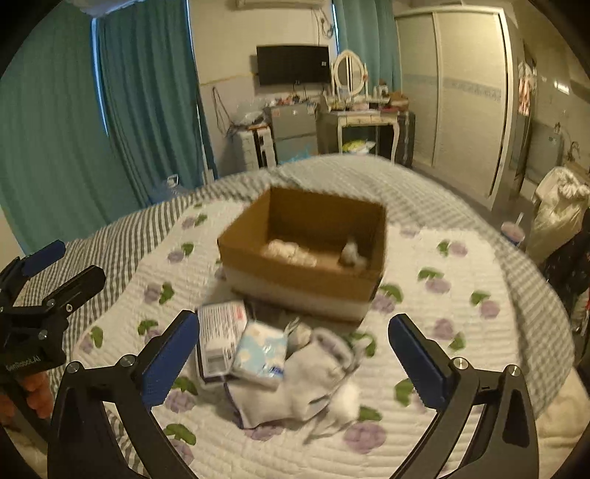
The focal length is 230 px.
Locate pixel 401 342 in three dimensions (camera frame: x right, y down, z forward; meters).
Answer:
(0.049, 0.044, 0.090)

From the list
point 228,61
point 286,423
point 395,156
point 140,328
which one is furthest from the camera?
point 395,156

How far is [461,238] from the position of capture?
1.323 feet

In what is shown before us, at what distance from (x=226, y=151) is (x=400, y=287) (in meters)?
2.107

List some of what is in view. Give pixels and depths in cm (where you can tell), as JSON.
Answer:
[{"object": "pale blue tissue pack", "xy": [264, 352], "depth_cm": 21.9}, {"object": "crumpled white cloth", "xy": [291, 252]}, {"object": "open cardboard box", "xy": [295, 280], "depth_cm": 27.4}]

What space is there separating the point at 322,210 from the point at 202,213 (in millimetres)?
305

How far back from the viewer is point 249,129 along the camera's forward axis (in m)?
1.634

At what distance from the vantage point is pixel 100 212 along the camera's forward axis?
1.165 metres

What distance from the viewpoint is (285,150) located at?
6.042 ft

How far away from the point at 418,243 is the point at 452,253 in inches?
3.09

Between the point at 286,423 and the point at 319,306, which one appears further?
the point at 319,306

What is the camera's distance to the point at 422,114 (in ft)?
6.422

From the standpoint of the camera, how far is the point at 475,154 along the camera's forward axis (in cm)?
153.5

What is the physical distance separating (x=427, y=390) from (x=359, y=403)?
7.43 inches

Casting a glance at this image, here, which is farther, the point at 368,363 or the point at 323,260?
the point at 323,260

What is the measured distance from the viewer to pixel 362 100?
1.907 metres

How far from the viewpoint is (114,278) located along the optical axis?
15.61 inches

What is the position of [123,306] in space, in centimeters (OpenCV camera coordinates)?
(-34.5, 11.9, 35.2)
